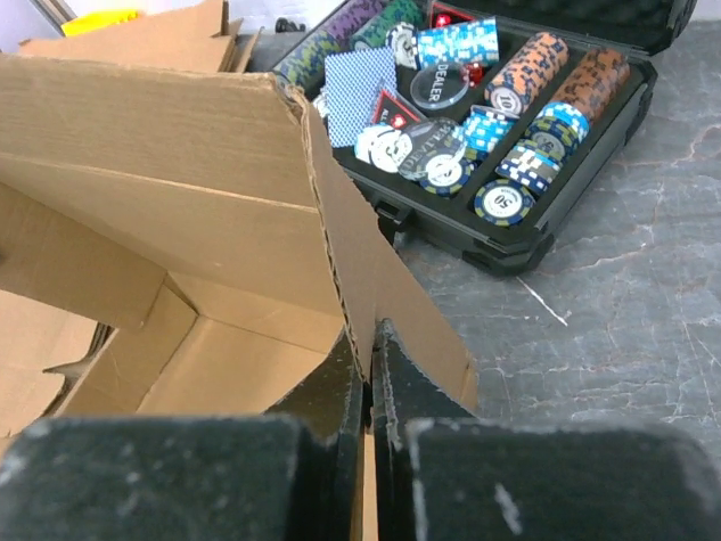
By my estimate, the point at (x=490, y=203) is 0.353 m from the camera.
From where the picture was taken, the point at (x=347, y=141) is about 0.428 m away.
Ranking the point at (x=451, y=178) and the point at (x=213, y=254) by depth, the farther comes out as the point at (x=451, y=178).
In camera coordinates, the point at (x=640, y=60) has a depth of 0.379 m.
The point at (x=671, y=426) appears at a camera distance of 0.296 m.
The point at (x=579, y=182) has a depth from the camera of 0.355 m.
